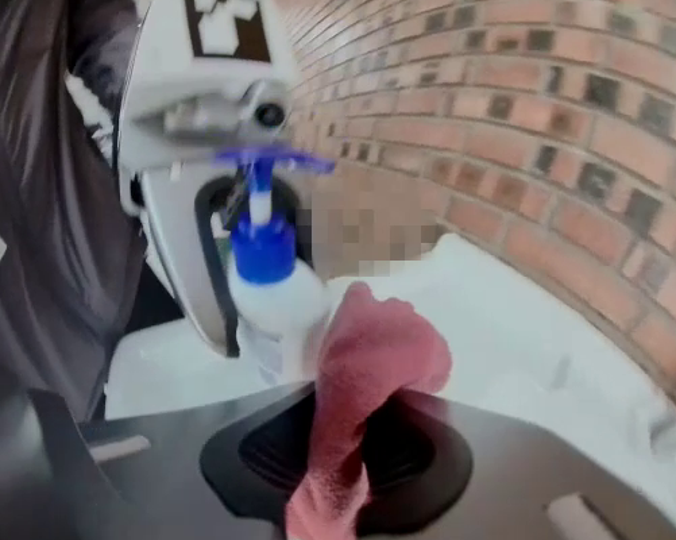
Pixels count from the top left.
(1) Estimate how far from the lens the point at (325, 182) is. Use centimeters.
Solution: 74
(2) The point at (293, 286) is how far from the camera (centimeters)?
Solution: 9
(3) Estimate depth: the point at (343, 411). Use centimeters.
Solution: 7
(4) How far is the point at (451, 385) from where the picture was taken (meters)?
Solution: 0.17
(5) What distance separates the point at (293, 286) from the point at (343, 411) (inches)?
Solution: 2
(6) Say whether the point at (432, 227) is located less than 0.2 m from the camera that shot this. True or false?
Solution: false
